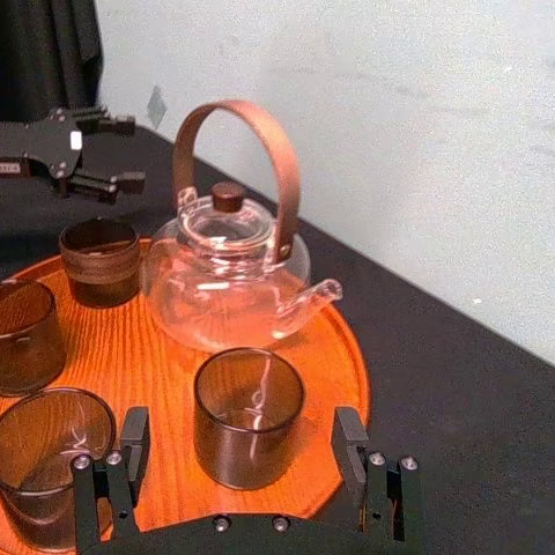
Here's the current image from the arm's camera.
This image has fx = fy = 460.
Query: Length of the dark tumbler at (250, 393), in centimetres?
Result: 8.4 cm
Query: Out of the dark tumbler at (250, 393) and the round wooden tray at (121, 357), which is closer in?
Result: The dark tumbler
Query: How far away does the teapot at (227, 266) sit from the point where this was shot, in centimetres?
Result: 34.2 cm
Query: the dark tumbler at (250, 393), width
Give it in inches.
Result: 2.2 in
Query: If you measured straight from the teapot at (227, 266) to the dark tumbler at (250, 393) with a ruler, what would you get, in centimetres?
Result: 9.5 cm
